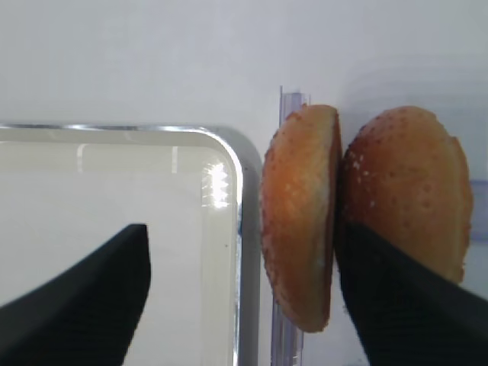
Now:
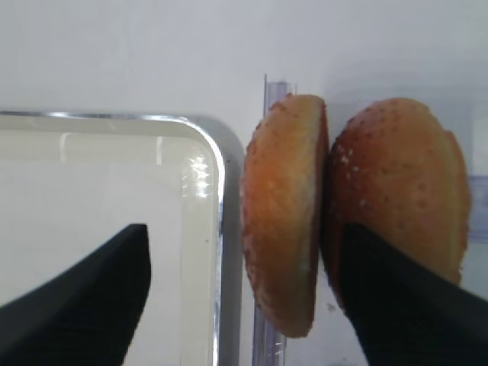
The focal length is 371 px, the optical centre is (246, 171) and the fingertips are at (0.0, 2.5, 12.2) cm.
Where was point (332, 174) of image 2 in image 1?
[345, 178]
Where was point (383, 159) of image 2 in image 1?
[391, 164]
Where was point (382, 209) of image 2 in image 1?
[390, 209]
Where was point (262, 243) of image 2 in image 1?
[280, 242]
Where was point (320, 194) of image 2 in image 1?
[334, 197]
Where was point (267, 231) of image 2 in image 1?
[285, 230]
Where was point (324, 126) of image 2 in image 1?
[337, 133]
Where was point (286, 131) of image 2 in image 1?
[301, 139]
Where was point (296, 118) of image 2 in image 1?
[311, 127]
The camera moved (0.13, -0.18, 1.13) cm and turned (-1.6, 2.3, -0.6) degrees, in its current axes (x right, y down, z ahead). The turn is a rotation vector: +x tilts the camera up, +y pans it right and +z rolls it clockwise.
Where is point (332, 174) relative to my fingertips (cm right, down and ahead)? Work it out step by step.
Match in image 1: (345, 178)
Lens distortion: small
Without the rotation = (345, 178) rotated by (1.6, -2.3, 0.6) degrees = (329, 169)
Parallax in y = 169 − 174 = -5 px, too small to triangulate
Depth by eye ≈ 14.1 cm
Right of the camera = (x − centre x) × depth ÷ focal length = (332 − 246) × 14.1 ÷ 371 = 3.3 cm
Down from the camera = (y − centre y) × depth ÷ focal length = (174 − 171) × 14.1 ÷ 371 = 0.1 cm
From the fingertips = (right, down, depth) − fingertips = (3.3, 0.1, 14.1) − (0.0, 2.5, 12.2) = (3.3, -2.4, 1.9) cm
Between the fingers? no
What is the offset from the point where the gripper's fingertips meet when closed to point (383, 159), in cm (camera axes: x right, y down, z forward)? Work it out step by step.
Match in image 1: (391, 164)
Lens distortion: small
Without the rotation = (391, 164) rotated by (1.6, -2.3, 0.6) degrees = (374, 155)
Parallax in x = 374 − 383 = -9 px, too small to triangulate
Depth by eye ≈ 11.9 cm
Right of the camera = (x − centre x) × depth ÷ focal length = (383 − 246) × 11.9 ÷ 371 = 4.4 cm
Down from the camera = (y − centre y) × depth ÷ focal length = (159 − 171) × 11.9 ÷ 371 = -0.4 cm
From the fingertips = (right, down, depth) − fingertips = (4.4, -0.4, 11.9) − (0.0, 2.5, 12.2) = (4.4, -2.9, -0.3) cm
Between the fingers? no
